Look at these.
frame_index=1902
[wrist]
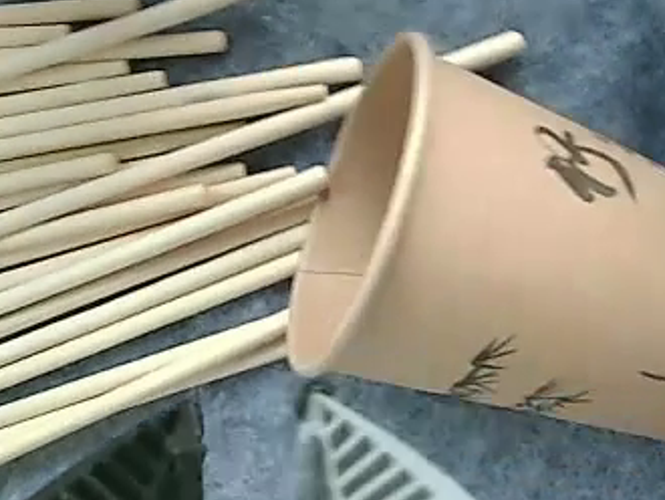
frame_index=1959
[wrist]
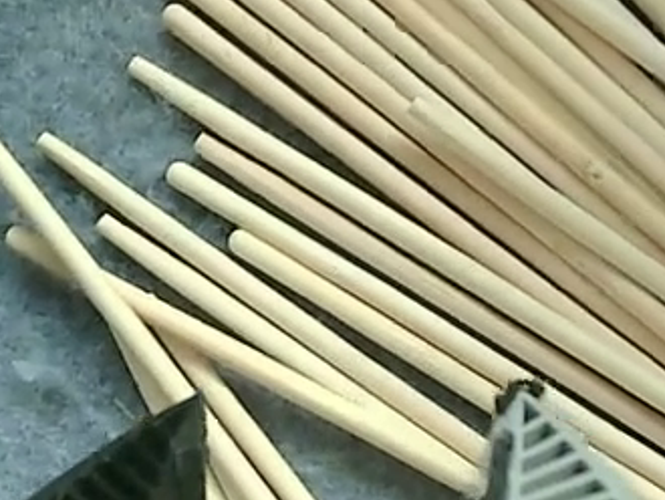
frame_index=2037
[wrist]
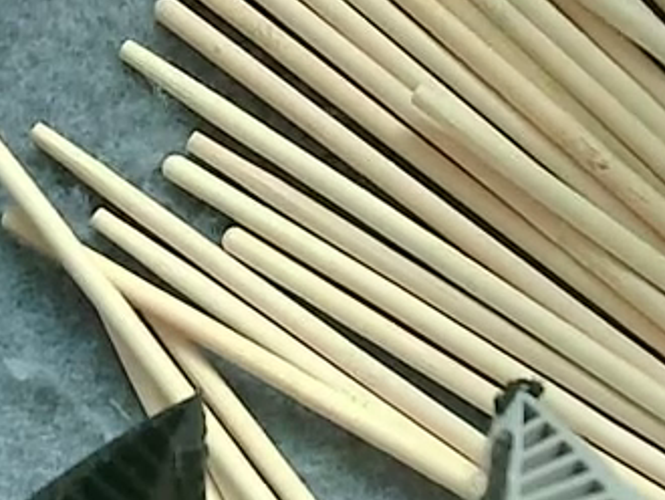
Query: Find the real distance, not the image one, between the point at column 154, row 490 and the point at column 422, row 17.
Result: 120 millimetres.
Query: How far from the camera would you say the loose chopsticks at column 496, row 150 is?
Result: 185 millimetres.
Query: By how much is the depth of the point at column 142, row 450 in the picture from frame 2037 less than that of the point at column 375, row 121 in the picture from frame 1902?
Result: 94 millimetres.
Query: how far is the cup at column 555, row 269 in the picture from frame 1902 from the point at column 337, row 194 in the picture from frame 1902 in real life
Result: 67 millimetres.
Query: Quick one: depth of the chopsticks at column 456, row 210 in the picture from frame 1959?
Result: 197 millimetres.
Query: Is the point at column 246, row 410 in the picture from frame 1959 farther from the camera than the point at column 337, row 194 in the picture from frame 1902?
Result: No.
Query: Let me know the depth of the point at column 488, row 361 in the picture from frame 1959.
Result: 189 millimetres.
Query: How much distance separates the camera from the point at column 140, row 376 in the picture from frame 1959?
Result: 184 millimetres.
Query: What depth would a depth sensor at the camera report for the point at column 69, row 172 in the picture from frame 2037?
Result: 188 millimetres.
